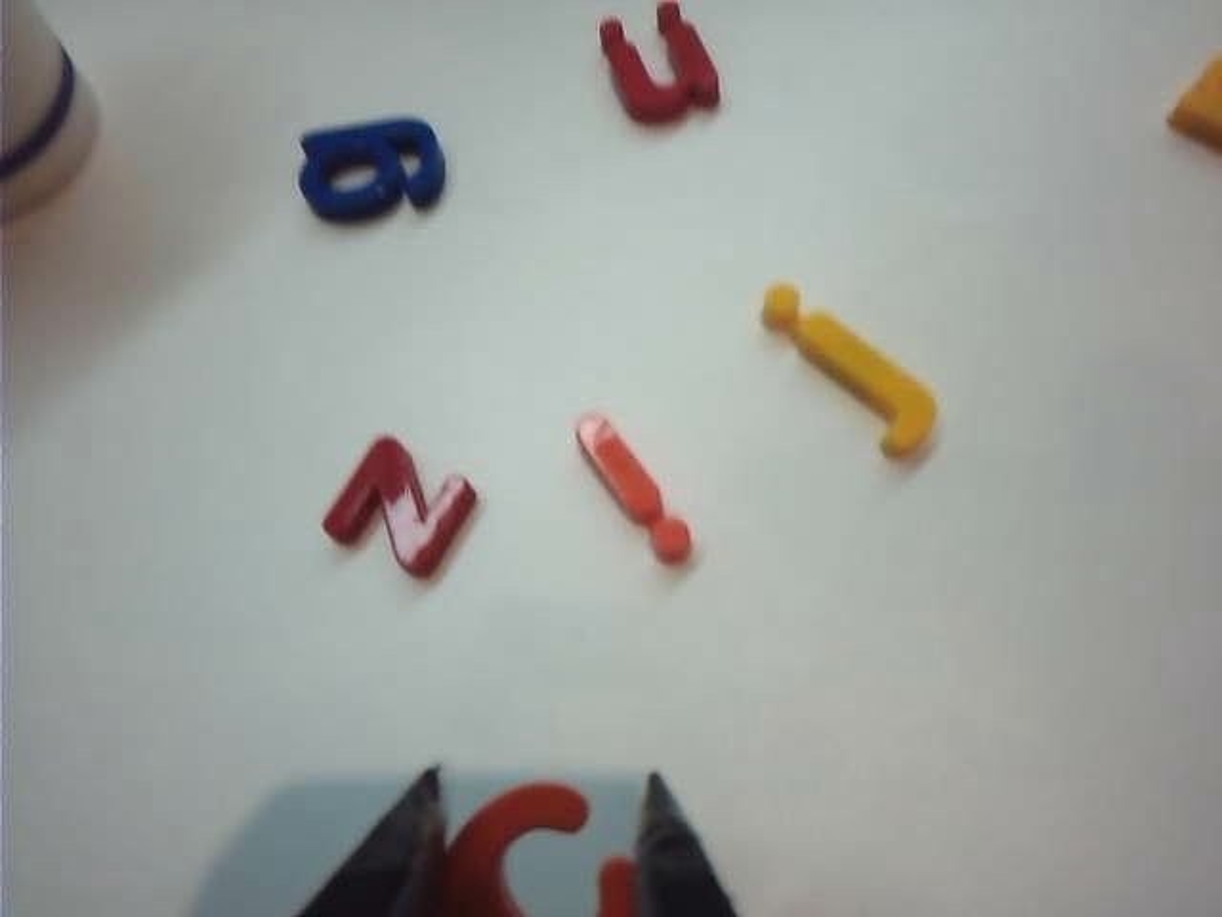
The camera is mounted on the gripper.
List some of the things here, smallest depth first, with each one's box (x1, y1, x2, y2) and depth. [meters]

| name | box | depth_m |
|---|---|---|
| orange plastic piece | [764, 285, 938, 457] | 0.159 |
| orange plastic piece | [577, 415, 691, 564] | 0.161 |
| blue plastic letter | [300, 118, 445, 222] | 0.195 |
| white cylindrical container | [0, 0, 97, 220] | 0.196 |

